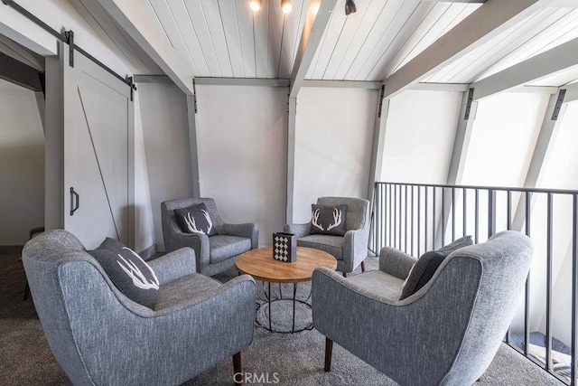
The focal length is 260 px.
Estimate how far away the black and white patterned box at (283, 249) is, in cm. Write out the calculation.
Endpoints: (284, 232), (284, 262)
Actual span ≈ 23.2 cm
Span in pixels = 262 - 232 = 30 px
Distance from the camera = focal length × actual span / span in pixels = 260 × 23.2 / 30 = 201.1 cm
